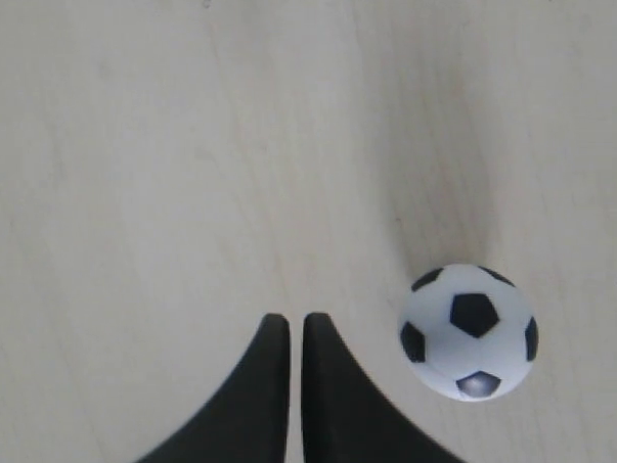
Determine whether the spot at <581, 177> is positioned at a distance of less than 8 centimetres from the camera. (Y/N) N
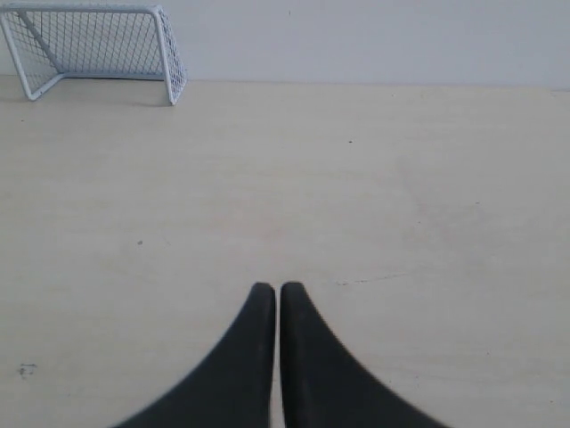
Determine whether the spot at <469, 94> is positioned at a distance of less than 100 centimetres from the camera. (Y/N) Y
